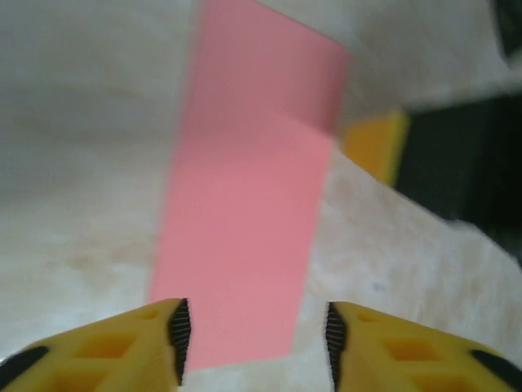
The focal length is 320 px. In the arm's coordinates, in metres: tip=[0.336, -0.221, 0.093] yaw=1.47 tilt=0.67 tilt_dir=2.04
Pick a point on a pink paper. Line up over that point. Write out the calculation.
Pink paper: at (253, 157)
Going straight down, the gripper lands at: (169, 252)
Offset right in the picture: about 0.049 m
Offset up in the picture: about 0.047 m
Picture right, in the arm's axes = (cos(yaw), sin(yaw)) = (cos(1.47), sin(1.47)) = (0.101, 0.995)
Picture up, in the arm's axes = (-sin(yaw), cos(yaw)) = (-0.995, 0.101)
Move = offset right * picture right + offset up * picture up = 0.049 * (0.101, 0.995) + 0.047 * (-0.995, 0.101) = (-0.042, 0.054) m
Target = tip + move = (0.336, -0.221) + (-0.042, 0.054) = (0.294, -0.167) m
Length of the move = sqrt((-0.042)^2 + 0.054^2) = 0.068 m
Lined up before moving (within 0.02 m)? 0.068 >= 0.02, so no
